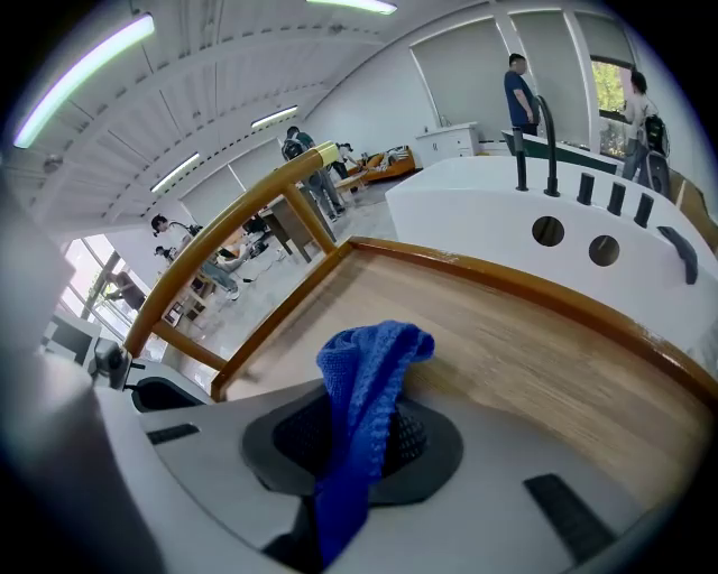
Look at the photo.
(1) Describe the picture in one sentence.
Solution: A wide-angle wrist camera view shows a gripper with a blue cloth above a wood-coloured surface with a brown rim, in a bright room with several people in the background.
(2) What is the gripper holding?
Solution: A blue cloth
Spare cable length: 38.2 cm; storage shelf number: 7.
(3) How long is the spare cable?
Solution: 38.2 cm
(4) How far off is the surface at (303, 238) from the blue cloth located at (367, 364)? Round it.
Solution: About 2.0m
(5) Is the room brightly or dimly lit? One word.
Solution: Brightly
